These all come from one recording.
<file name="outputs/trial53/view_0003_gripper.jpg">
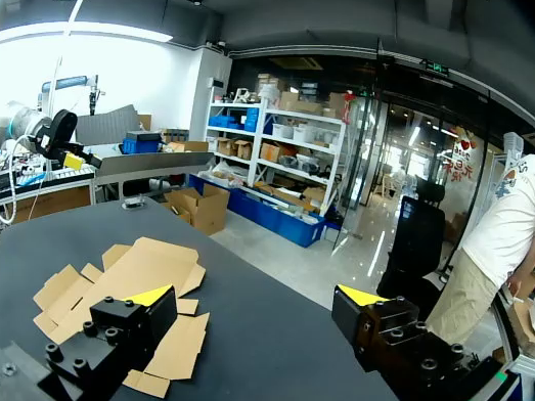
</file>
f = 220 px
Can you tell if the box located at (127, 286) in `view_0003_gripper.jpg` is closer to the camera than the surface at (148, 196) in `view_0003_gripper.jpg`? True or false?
true
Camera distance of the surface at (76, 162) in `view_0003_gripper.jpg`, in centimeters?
about 29 centimetres
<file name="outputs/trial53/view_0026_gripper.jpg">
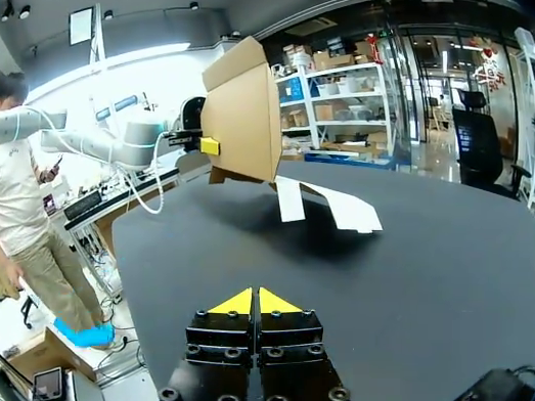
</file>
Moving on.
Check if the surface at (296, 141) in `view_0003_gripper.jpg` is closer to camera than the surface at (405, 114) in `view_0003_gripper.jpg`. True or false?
true
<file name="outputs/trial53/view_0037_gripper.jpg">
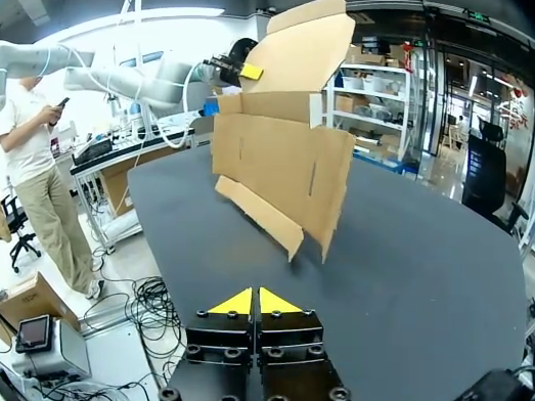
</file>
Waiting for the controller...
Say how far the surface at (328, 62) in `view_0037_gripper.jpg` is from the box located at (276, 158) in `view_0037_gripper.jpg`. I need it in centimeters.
about 15 centimetres
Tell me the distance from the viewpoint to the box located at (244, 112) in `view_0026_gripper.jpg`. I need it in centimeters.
about 27 centimetres
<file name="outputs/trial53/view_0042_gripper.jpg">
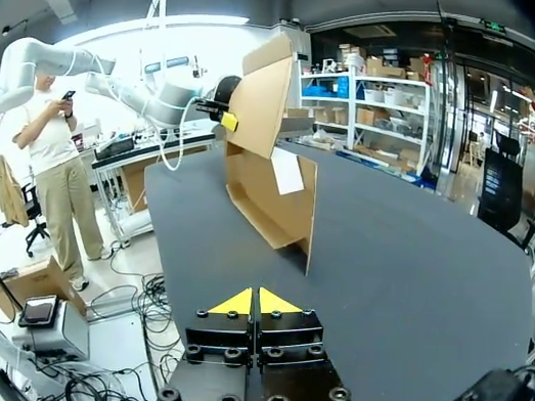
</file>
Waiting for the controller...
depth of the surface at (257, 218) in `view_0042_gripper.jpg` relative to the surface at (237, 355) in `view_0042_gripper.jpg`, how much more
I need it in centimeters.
about 33 centimetres
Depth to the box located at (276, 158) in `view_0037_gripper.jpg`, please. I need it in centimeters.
about 31 centimetres
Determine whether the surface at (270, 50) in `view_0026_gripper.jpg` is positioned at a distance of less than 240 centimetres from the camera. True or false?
false
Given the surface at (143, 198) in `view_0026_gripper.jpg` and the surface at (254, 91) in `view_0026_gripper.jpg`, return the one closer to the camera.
the surface at (254, 91) in `view_0026_gripper.jpg`
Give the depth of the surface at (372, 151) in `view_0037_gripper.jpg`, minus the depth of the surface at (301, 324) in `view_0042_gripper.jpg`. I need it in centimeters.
238 centimetres
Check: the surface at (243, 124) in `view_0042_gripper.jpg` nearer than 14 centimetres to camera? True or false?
false
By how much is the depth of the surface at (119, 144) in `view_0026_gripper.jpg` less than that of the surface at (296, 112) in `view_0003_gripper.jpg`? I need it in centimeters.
203 centimetres
